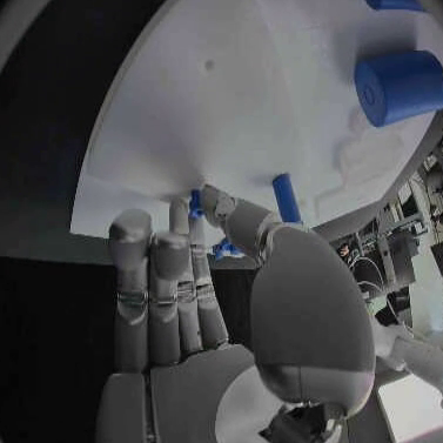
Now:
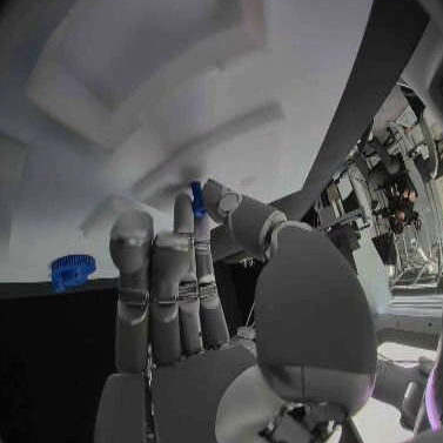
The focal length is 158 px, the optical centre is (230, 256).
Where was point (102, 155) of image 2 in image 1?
[323, 183]
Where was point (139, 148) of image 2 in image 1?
[334, 183]
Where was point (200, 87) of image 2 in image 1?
[364, 167]
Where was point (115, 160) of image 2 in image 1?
[324, 185]
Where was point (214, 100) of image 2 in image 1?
[365, 171]
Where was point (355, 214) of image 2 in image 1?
[414, 219]
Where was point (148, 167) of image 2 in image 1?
[330, 190]
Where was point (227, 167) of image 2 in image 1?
[355, 193]
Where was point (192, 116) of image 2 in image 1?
[356, 175]
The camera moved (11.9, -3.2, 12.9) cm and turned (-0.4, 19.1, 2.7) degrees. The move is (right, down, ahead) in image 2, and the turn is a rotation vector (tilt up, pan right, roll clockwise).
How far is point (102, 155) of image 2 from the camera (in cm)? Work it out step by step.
Same point in image 1: (323, 183)
Lens distortion: too large to triangulate
Depth ≈ 6.3 cm
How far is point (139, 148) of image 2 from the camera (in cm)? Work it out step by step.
Same point in image 1: (334, 183)
Lens distortion: too large to triangulate
Depth ≈ 7.4 cm
